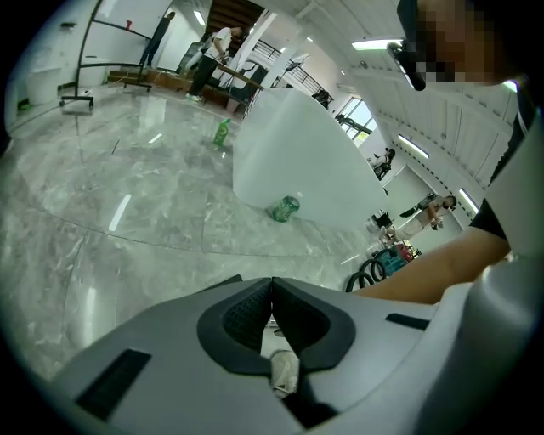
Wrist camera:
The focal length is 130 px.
How far is the spot at pixel (x=192, y=260) from where the picture was taken? Reply in plain English. I'd say 38.0 centimeters.
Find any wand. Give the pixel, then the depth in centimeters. I can't spot any wand.
Give the pixel coordinates of a green bottle. (x=286, y=208)
How far is the white curved wall seen at (x=290, y=145) from where the picture was taken? Reply in plain English. Roughly 51.5 centimeters.
